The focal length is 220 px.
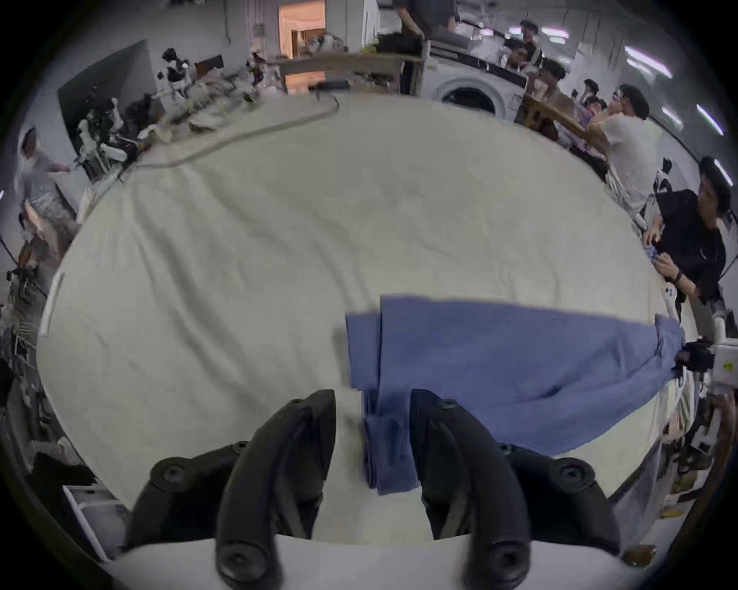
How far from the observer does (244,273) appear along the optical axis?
0.174 m

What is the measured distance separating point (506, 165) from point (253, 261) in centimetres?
45.5

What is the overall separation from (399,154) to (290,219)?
0.661 feet

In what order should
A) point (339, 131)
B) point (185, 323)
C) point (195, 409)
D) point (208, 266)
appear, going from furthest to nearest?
point (339, 131) → point (208, 266) → point (185, 323) → point (195, 409)

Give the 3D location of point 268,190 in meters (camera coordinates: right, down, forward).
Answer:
(-0.122, -0.128, 0.229)

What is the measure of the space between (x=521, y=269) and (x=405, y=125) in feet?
1.247

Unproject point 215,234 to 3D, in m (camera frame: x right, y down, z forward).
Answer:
(-0.167, -0.067, 0.193)

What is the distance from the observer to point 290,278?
175 millimetres

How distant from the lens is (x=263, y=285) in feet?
0.559

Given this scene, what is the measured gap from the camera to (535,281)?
193mm

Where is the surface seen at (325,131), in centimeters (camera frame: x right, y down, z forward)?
(-8.1, -30.5, 32.5)

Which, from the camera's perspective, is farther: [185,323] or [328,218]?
[328,218]

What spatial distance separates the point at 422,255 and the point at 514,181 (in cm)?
27.8

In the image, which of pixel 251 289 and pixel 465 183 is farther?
pixel 465 183

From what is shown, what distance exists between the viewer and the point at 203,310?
0.509 ft

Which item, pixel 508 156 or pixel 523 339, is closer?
pixel 523 339

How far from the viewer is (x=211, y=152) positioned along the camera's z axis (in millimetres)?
293

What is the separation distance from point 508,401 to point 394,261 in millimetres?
160

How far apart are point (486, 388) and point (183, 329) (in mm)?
262

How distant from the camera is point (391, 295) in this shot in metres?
0.173

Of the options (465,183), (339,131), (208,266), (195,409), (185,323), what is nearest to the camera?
(195,409)

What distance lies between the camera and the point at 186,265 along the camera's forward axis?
0.173 m

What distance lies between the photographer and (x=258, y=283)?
17.1 centimetres
